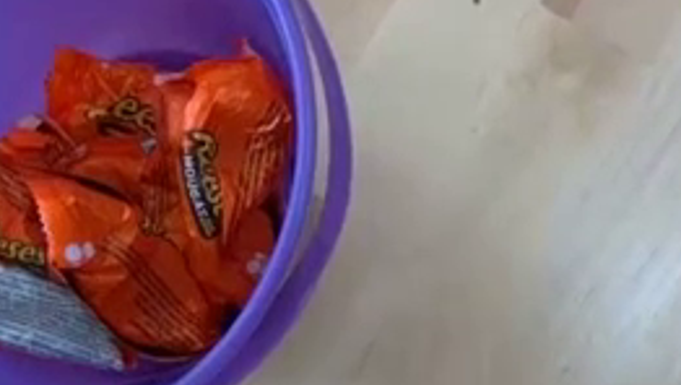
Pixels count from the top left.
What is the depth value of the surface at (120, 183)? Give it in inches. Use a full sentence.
The surface at (120, 183) appears at a camera distance of 10.9 inches.
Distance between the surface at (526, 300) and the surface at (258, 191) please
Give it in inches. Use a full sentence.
distance from the surface at (526, 300) to the surface at (258, 191) is roughly 4.1 inches
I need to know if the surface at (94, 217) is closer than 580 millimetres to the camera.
yes
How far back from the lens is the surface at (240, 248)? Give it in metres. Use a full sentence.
The surface at (240, 248) sits 0.255 metres from the camera.
